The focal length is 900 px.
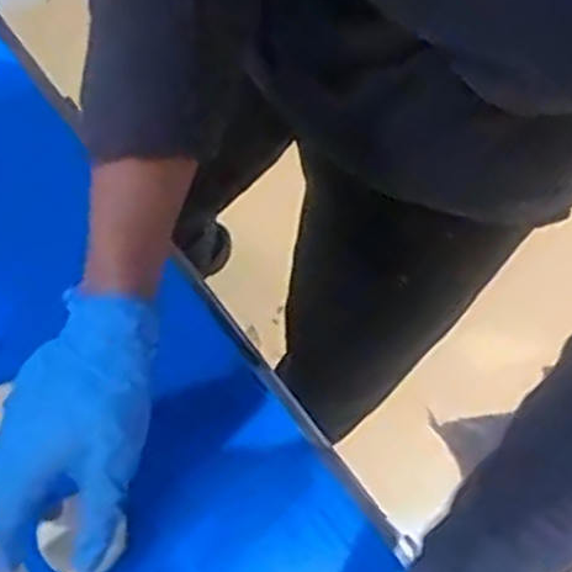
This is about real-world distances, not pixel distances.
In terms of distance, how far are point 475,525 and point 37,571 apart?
0.897 ft

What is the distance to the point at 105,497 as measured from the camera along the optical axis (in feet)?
1.510

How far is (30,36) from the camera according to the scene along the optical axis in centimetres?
160.2

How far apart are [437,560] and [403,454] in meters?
0.934

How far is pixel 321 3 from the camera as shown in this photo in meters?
0.467

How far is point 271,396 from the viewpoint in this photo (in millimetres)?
632

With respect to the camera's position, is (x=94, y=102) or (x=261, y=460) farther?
(x=261, y=460)

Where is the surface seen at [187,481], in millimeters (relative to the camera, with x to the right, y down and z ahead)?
(-66, 130, 597)

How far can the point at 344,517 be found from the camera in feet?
2.000

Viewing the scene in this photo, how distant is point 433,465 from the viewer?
4.490ft

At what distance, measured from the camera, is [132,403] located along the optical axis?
0.460 meters

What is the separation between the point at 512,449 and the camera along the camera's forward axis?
46.7 centimetres

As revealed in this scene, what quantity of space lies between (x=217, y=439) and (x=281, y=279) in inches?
32.70

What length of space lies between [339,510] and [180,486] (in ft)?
0.353

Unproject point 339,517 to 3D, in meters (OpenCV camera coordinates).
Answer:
(0.034, 0.154, 0.610)

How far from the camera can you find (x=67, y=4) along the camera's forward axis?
5.278ft

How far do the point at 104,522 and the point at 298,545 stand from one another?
0.174 metres

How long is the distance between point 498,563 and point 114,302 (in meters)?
0.223

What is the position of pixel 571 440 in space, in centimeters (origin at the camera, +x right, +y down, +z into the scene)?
(13.2, 7.2, 44.2)
